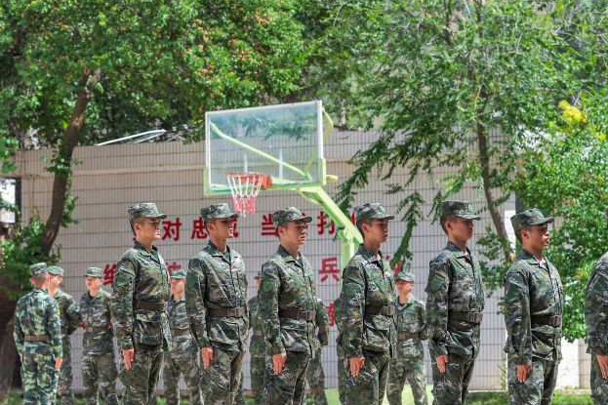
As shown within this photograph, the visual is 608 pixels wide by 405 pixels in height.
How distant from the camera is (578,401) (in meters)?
28.5

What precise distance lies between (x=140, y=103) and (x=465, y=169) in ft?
25.5

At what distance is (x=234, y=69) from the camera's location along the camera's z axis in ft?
104

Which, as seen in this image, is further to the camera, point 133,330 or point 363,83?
point 363,83

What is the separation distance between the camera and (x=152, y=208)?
42.6 feet

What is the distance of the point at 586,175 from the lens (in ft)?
88.5

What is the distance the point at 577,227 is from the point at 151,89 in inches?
372

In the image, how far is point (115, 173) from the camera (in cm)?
3568

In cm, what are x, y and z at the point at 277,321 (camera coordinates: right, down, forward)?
(-21, 95, 1246)

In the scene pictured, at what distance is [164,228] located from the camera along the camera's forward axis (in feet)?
115

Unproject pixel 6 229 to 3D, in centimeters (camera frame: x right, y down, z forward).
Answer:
(-714, 65, 3751)

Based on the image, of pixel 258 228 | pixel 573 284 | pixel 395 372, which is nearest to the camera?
pixel 395 372

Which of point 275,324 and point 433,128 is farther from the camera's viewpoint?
point 433,128

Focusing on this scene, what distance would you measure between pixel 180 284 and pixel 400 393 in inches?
136

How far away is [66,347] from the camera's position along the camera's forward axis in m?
22.9

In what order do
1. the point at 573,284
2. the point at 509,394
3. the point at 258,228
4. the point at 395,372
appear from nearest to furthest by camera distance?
the point at 509,394, the point at 395,372, the point at 573,284, the point at 258,228

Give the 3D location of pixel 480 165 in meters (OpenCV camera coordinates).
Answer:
(3.34, -0.70, 29.70)

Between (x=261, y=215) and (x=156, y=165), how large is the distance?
277cm

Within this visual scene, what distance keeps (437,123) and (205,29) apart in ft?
17.3

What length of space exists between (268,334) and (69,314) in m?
10.1

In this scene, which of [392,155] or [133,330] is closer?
[133,330]

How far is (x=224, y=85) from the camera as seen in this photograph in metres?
30.3

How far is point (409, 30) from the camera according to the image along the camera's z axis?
29.0 meters
